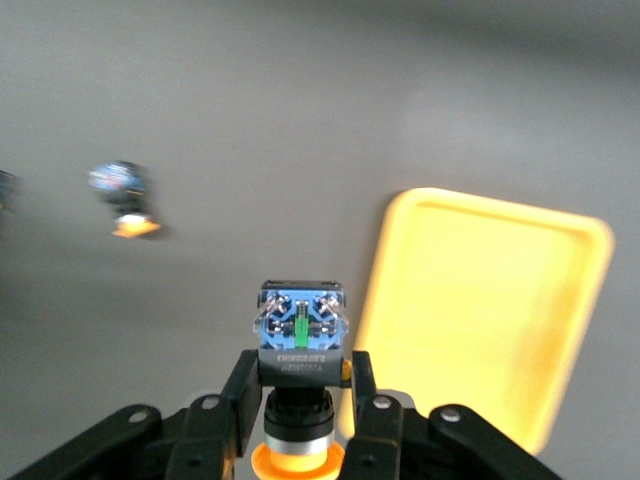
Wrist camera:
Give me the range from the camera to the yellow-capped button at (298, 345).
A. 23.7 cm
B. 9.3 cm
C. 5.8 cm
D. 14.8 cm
D
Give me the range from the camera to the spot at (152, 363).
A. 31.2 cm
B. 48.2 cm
B
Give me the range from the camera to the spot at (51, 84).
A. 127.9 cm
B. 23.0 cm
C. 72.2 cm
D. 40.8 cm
D
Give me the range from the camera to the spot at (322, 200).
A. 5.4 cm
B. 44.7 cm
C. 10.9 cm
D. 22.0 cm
B
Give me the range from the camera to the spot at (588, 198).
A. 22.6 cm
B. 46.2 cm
B
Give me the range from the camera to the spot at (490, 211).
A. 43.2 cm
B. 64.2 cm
A
